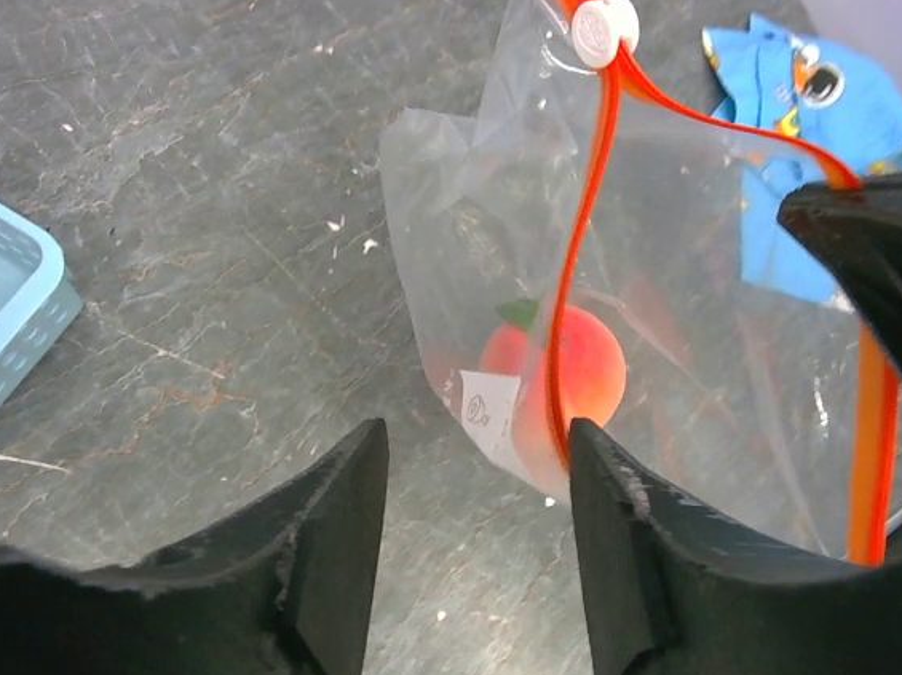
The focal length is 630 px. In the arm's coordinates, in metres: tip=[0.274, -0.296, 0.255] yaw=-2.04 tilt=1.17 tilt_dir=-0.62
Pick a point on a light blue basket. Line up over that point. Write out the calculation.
Light blue basket: pixel (23, 300)
Spot straight below the gripper: (351, 485)
Error right in the image ≈ -0.150 m
Error up in the image ≈ 0.070 m
Image right, in the arm's axes = (cos(yaw), sin(yaw)) = (cos(-2.04), sin(-2.04)) = (-0.452, -0.892)
Image up, in the arm's axes = (-sin(yaw), cos(yaw)) = (0.892, -0.452)
Move = error right * image right + error up * image up = -0.150 * (-0.452, -0.892) + 0.070 * (0.892, -0.452) = (0.130, 0.102) m
New position = tip + move = (0.274, -0.296) + (0.130, 0.102) = (0.404, -0.194) m
Distance to move = sqrt(0.130^2 + 0.102^2) = 0.165 m
Lined up before the move (within 0.02 m)? 0.165 >= 0.02, so no
